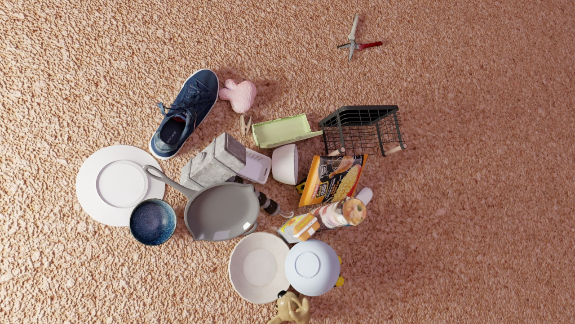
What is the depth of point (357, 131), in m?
1.205
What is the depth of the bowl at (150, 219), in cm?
101.4
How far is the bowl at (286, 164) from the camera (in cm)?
117.6
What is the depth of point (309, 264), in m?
1.040
